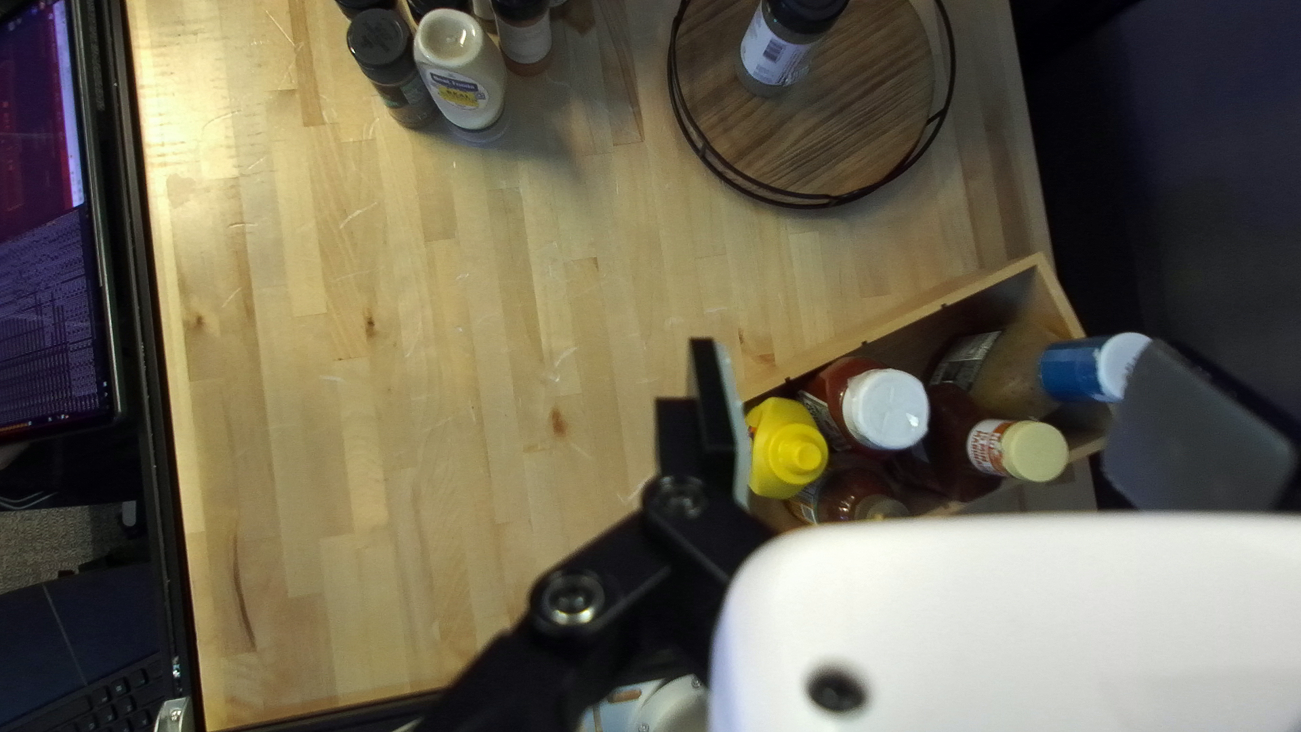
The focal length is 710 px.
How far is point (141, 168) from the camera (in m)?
0.577
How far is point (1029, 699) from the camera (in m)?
0.066
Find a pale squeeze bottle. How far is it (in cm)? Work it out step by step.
Location: (462, 76)
Edges: (426, 87), (499, 48)
Apparent size = √((499 − 426)² + (87 − 48)²) = 83 px
Actual size ≈ 5.9 cm
Distance from the camera = focal length × actual size ÷ apparent size = 710 × 5.9 ÷ 83 = 50.5 cm
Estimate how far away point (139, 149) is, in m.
0.578
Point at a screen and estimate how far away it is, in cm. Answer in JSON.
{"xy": [47, 218], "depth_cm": 58.0}
